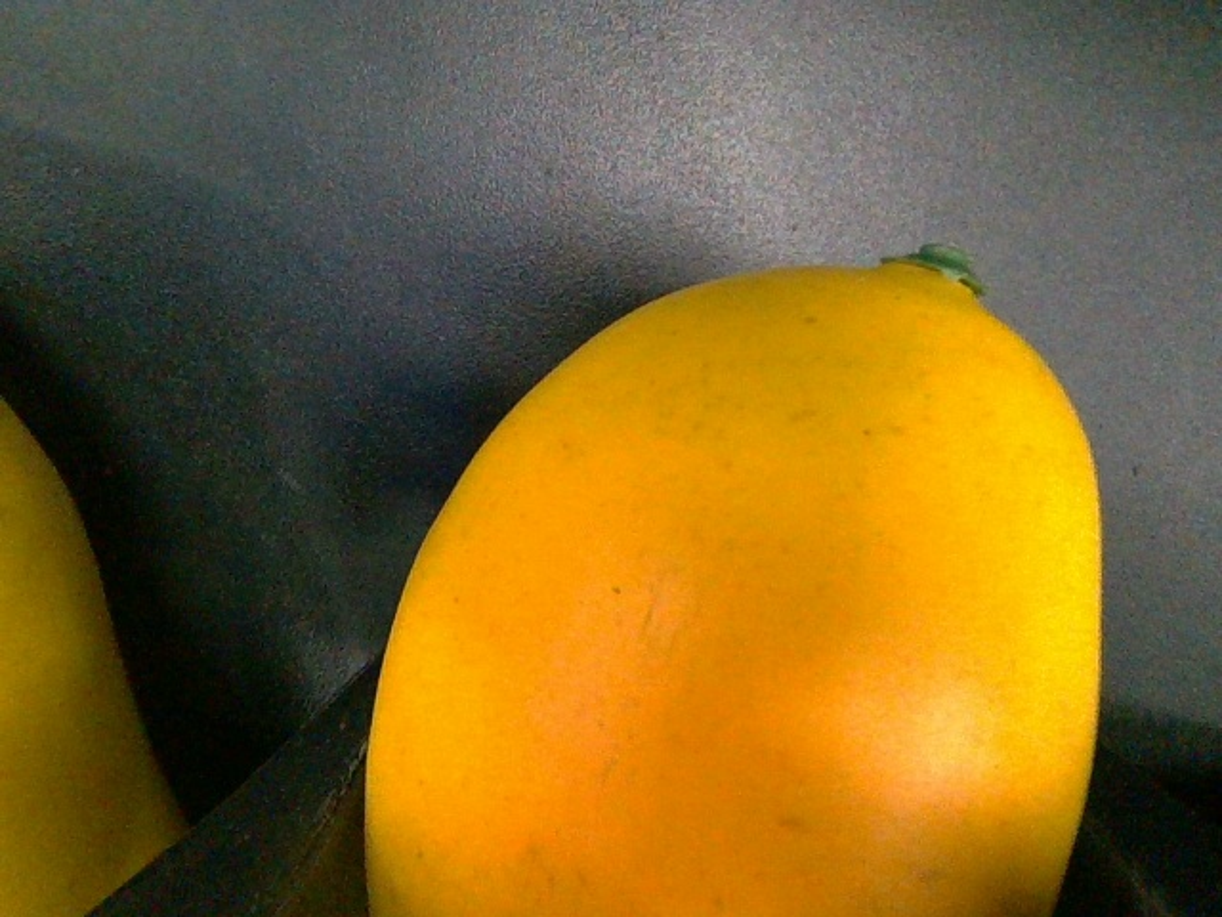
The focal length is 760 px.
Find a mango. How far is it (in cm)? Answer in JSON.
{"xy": [764, 595], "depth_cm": 5.4}
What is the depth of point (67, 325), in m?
0.095
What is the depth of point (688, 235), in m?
0.091
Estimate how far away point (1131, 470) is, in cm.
9.6
